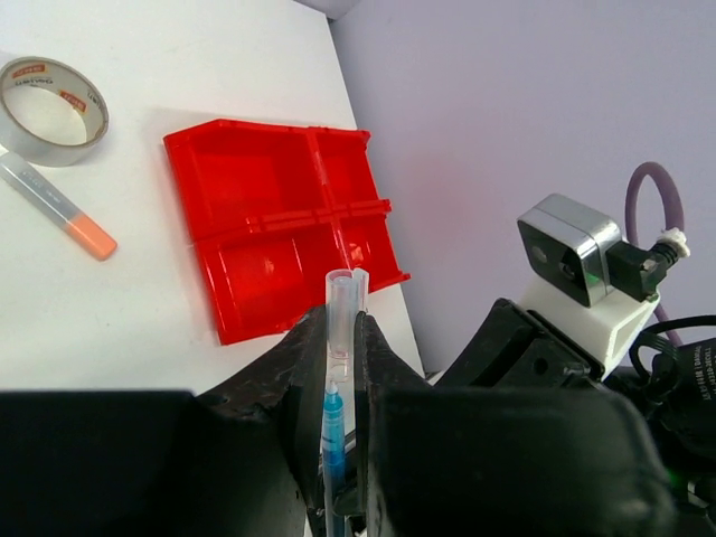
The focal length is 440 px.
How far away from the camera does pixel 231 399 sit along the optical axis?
7.5cm

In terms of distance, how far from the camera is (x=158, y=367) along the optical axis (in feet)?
1.478

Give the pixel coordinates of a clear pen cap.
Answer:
[345,301]

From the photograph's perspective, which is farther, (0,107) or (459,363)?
(0,107)

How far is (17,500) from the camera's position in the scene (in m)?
0.029

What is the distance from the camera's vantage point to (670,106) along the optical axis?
0.569 metres

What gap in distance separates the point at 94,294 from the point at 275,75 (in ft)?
1.409

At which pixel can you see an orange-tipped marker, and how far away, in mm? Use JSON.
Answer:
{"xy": [56, 207], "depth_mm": 396}

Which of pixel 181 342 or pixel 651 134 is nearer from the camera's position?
pixel 181 342

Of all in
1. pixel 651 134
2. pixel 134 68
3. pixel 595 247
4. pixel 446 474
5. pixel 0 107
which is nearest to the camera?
pixel 446 474

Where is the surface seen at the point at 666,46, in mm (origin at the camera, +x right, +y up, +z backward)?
(397, 292, -560)

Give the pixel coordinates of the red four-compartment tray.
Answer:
(280,213)

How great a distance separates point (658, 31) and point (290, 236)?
1.797 feet

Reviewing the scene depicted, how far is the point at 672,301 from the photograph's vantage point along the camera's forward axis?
60.6 centimetres

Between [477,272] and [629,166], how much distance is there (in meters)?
0.278

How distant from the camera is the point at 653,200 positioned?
598 mm

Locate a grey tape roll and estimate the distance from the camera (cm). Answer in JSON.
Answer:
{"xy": [49, 106], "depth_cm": 42.0}

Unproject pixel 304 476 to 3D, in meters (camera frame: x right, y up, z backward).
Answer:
(-0.011, -0.043, -0.093)

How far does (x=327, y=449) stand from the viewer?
182mm

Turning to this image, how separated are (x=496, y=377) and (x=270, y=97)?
574mm

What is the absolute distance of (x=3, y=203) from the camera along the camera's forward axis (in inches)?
14.89
